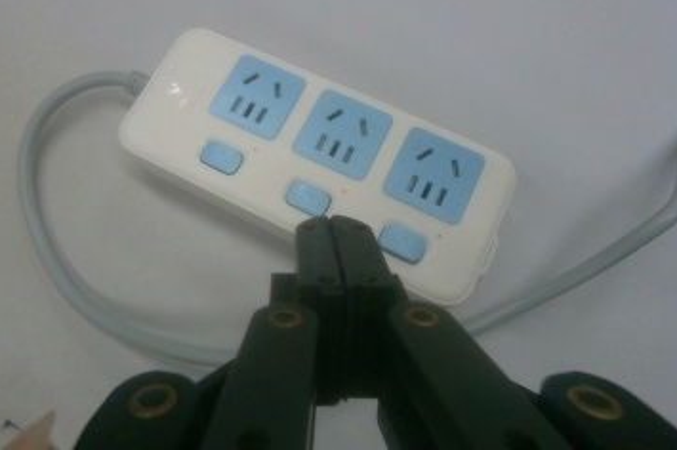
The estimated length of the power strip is 6.4 in.
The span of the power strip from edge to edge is 2.8 in.
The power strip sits 6.9 in from the camera.
